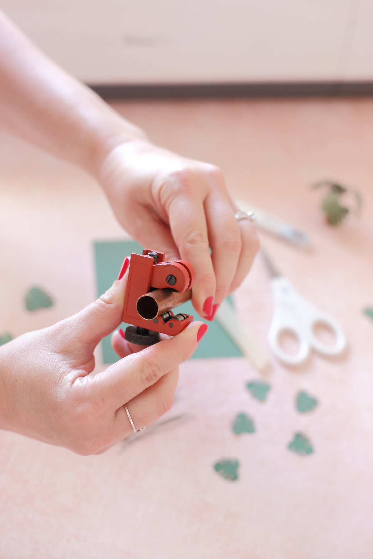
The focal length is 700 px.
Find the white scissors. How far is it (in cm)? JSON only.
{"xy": [298, 322], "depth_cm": 67.5}
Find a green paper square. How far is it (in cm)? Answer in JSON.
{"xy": [107, 279], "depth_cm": 70.6}
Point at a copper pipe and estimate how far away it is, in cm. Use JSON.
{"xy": [160, 302], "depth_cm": 45.9}
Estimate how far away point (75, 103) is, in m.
0.627
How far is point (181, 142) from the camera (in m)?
0.844
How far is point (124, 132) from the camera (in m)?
0.623
